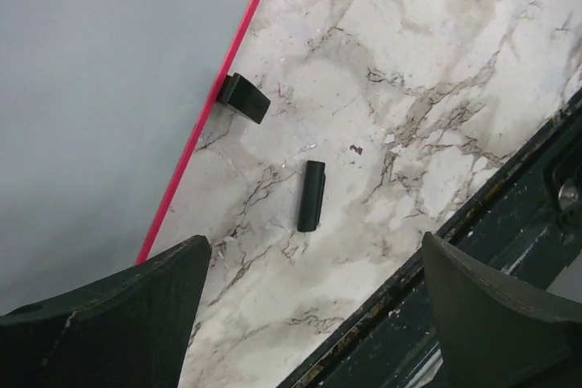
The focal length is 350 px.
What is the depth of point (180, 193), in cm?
17.9
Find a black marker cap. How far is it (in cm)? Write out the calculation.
Position in the image: (312, 195)
Edges: (307, 232), (317, 161)
Apparent size = sqrt((317 - 307)^2 + (232 - 161)^2) = 72 px
Real size: about 4.1 cm
Depth = focal length * real size / apparent size = 350 * 4.1 / 72 = 19.9 cm
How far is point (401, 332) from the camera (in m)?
0.268
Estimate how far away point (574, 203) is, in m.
0.330
